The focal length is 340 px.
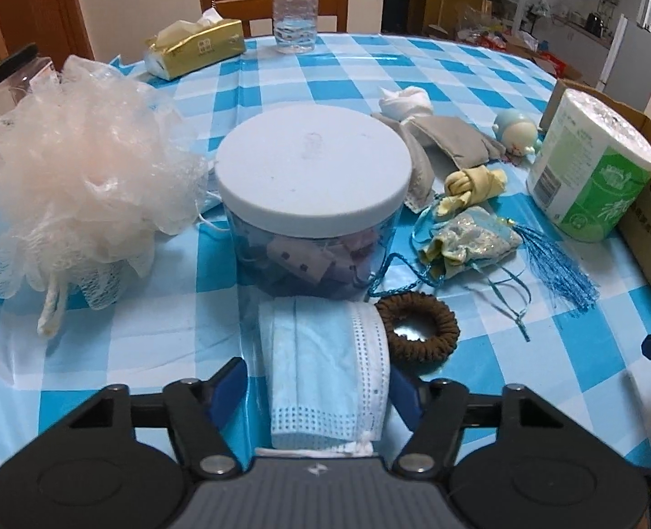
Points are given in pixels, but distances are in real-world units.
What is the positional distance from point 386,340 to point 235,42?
465mm

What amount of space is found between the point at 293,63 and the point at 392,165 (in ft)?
1.121

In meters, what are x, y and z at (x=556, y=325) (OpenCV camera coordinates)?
(0.149, 0.037, 0.177)

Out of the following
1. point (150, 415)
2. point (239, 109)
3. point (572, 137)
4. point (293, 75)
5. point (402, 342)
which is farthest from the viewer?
point (293, 75)

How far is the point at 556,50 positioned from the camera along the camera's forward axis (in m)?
2.862

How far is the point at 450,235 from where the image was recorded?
0.614 ft

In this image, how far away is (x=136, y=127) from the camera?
14.5 centimetres

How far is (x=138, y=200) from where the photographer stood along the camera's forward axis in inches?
5.69

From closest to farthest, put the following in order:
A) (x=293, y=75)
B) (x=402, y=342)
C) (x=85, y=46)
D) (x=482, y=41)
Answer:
(x=402, y=342)
(x=293, y=75)
(x=85, y=46)
(x=482, y=41)

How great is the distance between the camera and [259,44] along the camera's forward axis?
1.498 ft

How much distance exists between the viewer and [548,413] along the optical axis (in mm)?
68

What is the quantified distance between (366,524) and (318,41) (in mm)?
584

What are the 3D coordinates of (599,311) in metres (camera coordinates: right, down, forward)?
(0.199, 0.030, 0.183)

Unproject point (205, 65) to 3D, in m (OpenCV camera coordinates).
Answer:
(-0.165, -0.282, 0.392)

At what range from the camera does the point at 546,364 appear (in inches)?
6.37

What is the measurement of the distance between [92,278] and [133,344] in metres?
0.043

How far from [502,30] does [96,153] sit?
4.013 metres

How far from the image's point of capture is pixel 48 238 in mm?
115

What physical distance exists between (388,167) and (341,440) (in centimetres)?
11.7

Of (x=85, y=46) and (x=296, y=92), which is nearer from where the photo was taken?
(x=296, y=92)

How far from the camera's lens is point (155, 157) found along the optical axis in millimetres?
153

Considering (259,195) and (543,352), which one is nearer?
(259,195)

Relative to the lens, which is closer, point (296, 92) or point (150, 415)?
point (150, 415)
